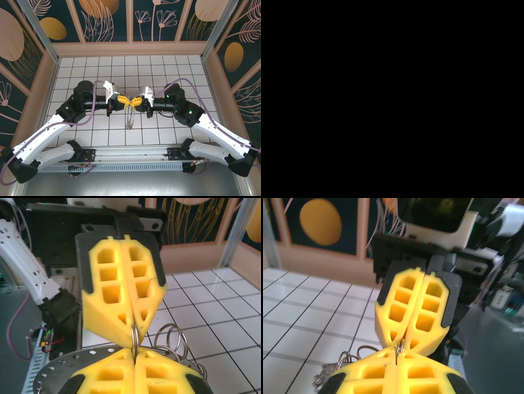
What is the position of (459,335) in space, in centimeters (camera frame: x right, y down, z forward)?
(24.2, 14.1, 58.2)

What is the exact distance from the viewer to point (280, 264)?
801 mm

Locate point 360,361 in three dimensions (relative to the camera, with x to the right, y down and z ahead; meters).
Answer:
(-0.015, 0.030, 0.074)

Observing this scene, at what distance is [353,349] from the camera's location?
1.553ft

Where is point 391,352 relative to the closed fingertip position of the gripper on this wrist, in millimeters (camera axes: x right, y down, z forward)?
(-2, -6, -11)

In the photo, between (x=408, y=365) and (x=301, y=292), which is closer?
(x=408, y=365)

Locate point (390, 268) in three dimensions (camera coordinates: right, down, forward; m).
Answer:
(-0.002, -0.021, 0.119)

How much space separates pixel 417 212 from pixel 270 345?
52.1cm

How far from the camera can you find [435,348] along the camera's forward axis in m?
0.107

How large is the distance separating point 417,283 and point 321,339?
45.6 cm

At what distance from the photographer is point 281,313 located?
0.536 metres

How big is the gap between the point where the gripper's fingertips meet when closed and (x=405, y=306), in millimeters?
32

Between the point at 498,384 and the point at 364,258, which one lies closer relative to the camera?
the point at 498,384

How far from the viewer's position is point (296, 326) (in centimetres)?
50.7

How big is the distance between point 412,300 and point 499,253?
41.7cm

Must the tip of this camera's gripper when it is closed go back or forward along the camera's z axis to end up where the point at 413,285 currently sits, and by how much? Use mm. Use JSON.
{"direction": "forward", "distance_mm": 24}

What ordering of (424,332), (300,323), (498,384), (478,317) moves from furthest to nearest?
(478,317) → (300,323) → (498,384) → (424,332)

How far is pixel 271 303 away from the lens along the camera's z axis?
566 mm

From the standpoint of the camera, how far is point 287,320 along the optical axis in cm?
51.7

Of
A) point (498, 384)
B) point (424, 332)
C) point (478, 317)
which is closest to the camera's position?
point (424, 332)

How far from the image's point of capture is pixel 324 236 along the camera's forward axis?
70.5 centimetres

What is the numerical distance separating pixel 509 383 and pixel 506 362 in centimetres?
8.1

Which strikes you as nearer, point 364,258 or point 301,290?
point 301,290

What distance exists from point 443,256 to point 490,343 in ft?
1.918

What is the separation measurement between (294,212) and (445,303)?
79.2 centimetres

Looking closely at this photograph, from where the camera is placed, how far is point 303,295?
0.627 meters

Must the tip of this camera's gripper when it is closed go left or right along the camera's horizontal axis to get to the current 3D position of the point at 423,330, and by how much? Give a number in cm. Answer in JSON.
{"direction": "right", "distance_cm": 2.0}
